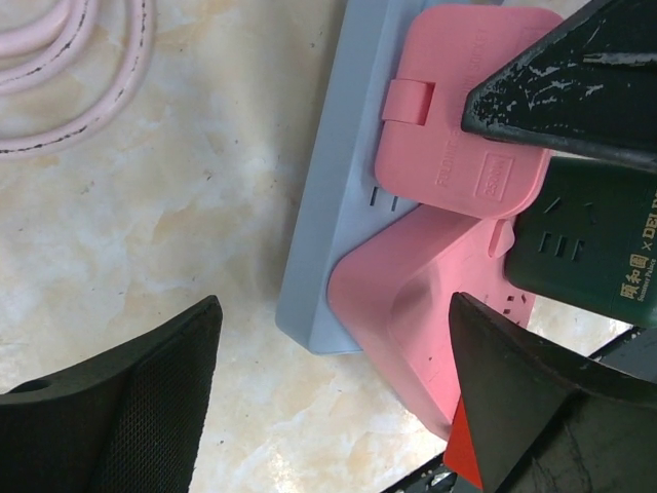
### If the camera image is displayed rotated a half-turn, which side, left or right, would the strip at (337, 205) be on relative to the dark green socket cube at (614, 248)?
right

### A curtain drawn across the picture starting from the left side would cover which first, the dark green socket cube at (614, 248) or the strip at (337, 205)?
the strip

